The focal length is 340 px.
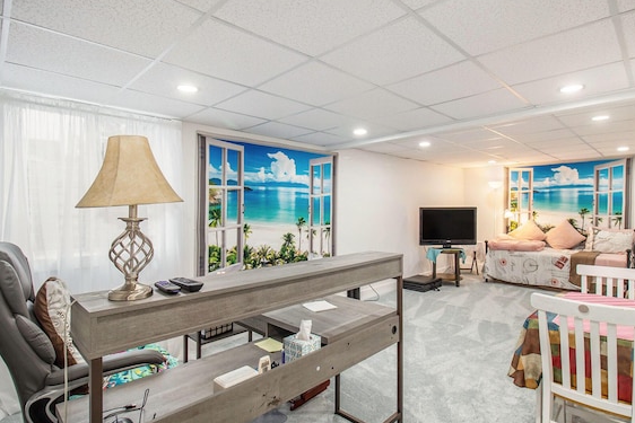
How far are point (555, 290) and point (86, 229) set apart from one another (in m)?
6.83

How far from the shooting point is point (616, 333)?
1636 mm

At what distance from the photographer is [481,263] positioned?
7.45 meters

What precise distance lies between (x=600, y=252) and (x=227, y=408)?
6700 millimetres

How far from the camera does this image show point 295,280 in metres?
1.61

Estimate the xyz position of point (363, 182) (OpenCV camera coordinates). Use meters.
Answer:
(0.75, -0.48, 5.53)

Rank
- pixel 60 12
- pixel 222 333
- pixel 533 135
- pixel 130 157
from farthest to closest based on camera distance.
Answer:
pixel 533 135
pixel 222 333
pixel 60 12
pixel 130 157

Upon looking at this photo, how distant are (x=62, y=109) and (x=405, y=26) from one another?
9.36 feet

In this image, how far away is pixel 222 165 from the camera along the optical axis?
396 cm

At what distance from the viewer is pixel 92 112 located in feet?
10.0

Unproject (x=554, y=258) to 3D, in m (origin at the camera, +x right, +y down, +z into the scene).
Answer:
(4.10, 0.82, 5.78)

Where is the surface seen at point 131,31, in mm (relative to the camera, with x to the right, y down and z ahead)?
(-960, -935, 1787)

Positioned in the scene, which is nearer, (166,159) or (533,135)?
(166,159)

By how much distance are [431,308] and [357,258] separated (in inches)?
129

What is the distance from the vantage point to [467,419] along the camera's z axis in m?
2.32

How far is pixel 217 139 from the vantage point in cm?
391

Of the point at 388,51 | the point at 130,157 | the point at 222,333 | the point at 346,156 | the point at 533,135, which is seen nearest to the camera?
the point at 130,157

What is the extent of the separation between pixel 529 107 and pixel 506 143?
175 cm

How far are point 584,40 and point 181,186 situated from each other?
3.44m

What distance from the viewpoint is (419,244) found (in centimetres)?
655

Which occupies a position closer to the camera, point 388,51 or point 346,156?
point 388,51

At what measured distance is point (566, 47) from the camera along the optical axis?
1.92m

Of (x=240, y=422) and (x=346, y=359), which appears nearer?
(x=240, y=422)
